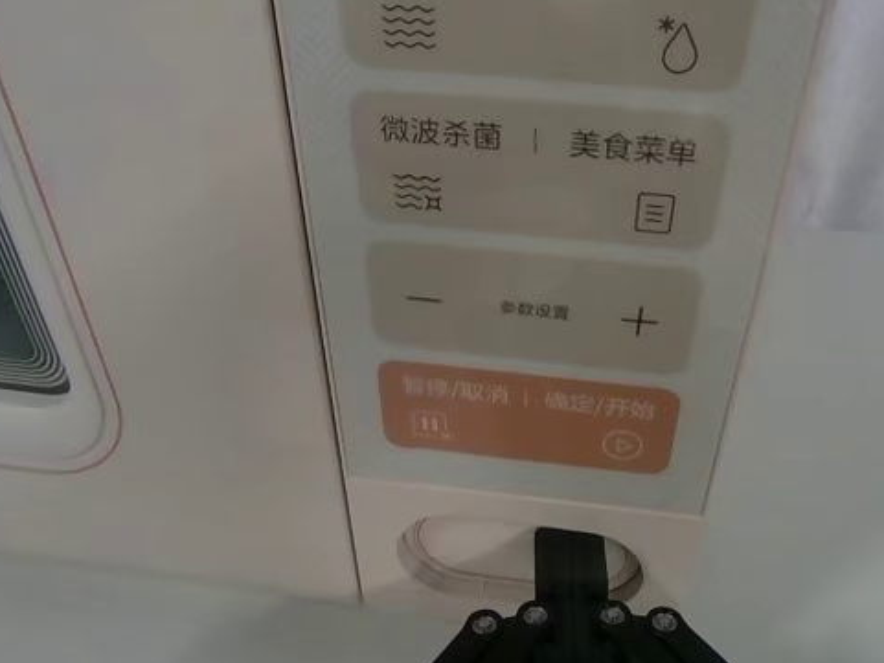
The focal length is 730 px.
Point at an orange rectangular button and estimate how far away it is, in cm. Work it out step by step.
Position in the image: (526, 417)
Edge pixels: (381, 401), (673, 433)
Span in pixels = √((673 - 381)² + (433 - 401)²) = 294 px
Physical span ≈ 5.8 cm
Depth = focal length · physical span / span in pixels = 730 · 5.8 / 294 = 14.4 cm
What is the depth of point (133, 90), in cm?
11.7
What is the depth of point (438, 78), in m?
0.108
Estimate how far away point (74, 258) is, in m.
0.138
